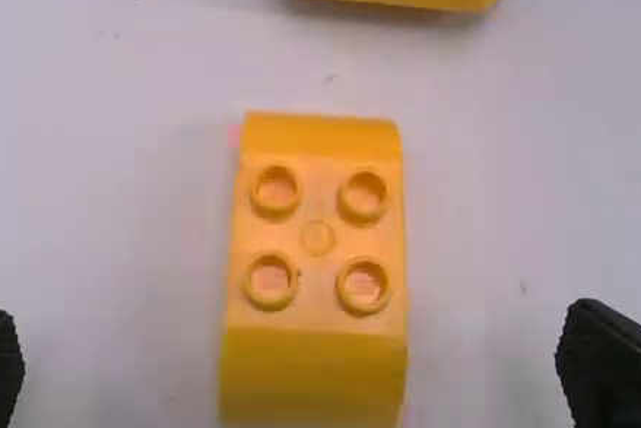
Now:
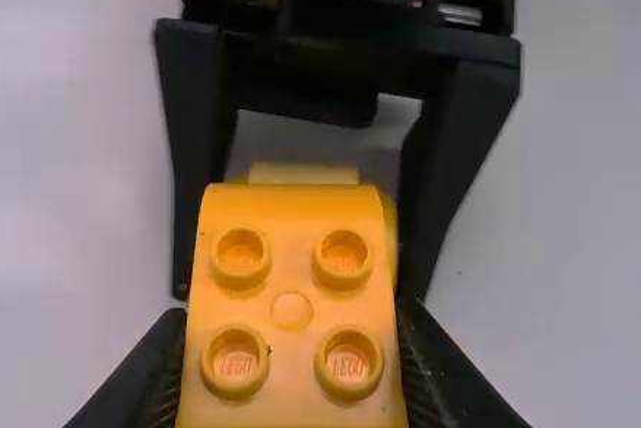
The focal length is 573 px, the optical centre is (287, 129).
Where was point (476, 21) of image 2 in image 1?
out of view
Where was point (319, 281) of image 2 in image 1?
moved
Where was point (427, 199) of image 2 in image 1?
moved
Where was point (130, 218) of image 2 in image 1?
out of view
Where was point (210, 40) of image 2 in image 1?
moved
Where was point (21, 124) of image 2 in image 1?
out of view
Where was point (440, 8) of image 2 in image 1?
moved
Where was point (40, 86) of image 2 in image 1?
out of view
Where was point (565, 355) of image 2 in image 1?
out of view
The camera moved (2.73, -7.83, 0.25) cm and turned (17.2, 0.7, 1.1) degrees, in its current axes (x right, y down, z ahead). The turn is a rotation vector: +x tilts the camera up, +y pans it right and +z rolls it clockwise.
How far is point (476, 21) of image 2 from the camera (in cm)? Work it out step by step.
In image 1: out of view, so can't triangulate
Estimated depth ≈ 16.7 cm
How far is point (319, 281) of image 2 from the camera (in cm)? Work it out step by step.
In image 1: it moved, so can't triangulate
Estimated depth ≈ 9.0 cm
